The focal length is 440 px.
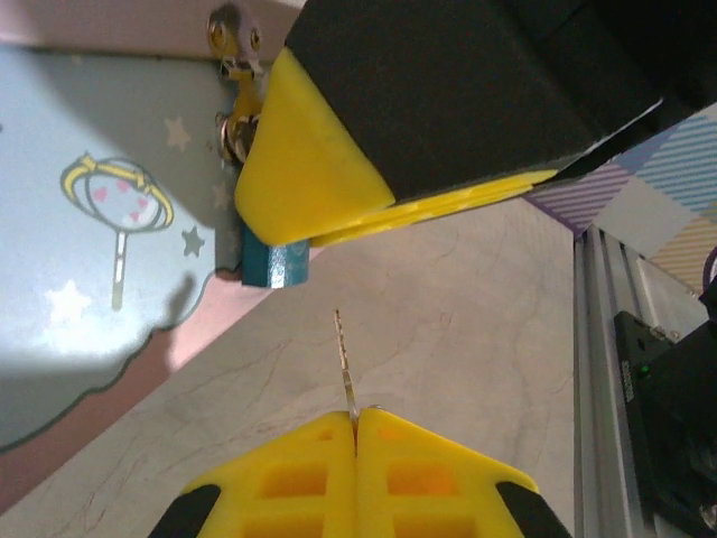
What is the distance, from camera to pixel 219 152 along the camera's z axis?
0.329 feet

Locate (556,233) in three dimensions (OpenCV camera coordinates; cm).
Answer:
(22.7, -4.1, 48.7)

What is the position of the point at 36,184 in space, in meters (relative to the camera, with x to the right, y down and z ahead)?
(-0.048, -0.013, 0.067)

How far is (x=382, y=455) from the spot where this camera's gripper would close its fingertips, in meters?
0.022

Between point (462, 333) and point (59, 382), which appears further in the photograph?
point (462, 333)

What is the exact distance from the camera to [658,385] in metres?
0.298

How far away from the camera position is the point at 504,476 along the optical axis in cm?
6.5

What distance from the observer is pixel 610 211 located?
56.1 centimetres

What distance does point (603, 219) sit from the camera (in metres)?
0.568

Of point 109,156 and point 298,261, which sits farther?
point 298,261

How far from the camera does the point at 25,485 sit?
2.60 inches

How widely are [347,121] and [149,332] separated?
0.054 metres

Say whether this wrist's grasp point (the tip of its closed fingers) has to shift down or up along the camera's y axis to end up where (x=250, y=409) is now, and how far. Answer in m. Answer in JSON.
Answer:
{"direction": "down", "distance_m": 0.022}

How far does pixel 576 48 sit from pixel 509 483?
69 mm

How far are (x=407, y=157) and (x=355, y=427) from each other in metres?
0.050

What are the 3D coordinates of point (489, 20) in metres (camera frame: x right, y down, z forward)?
(0.022, -0.040, 0.070)

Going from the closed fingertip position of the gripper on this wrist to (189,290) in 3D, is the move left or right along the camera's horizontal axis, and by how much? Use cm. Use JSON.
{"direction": "left", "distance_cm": 3.5}

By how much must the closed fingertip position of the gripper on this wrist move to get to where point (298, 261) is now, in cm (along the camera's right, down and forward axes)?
(-1.4, -3.7, 1.6)

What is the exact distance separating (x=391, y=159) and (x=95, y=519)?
13.8 centimetres

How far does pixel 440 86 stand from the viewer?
73mm

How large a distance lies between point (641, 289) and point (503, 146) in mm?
492

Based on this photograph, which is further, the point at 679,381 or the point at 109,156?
the point at 679,381

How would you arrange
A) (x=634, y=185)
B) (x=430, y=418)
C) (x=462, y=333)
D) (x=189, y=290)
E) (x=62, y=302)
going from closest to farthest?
(x=62, y=302) → (x=189, y=290) → (x=430, y=418) → (x=462, y=333) → (x=634, y=185)

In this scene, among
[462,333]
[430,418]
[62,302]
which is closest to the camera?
[62,302]

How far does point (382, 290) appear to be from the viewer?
0.901 feet

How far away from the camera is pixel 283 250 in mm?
104

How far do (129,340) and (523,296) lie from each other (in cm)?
32.2
